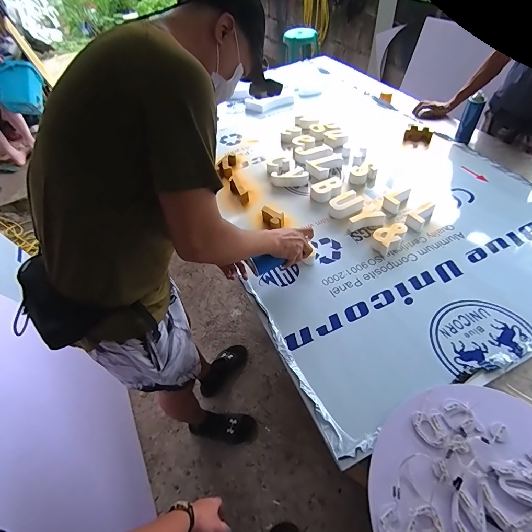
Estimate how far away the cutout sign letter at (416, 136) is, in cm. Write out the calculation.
Edges: (403, 134), (431, 139)
True size ≈ 11.8 cm
Size in the image = sqrt((431 - 403)^2 + (139 - 134)^2) = 28 px
Focal length ≈ 320 px
Distance from the camera = focal length * true size / size in the image = 320 * 11.8 / 28 = 134.9 cm
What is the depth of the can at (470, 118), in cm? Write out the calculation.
Edges: (480, 91), (460, 143)
True size ≈ 22.6 cm
Size in the image = sqrt((480 - 460)^2 + (143 - 91)^2) = 56 px
Distance from the camera = focal length * true size / size in the image = 320 * 22.6 / 56 = 129.1 cm
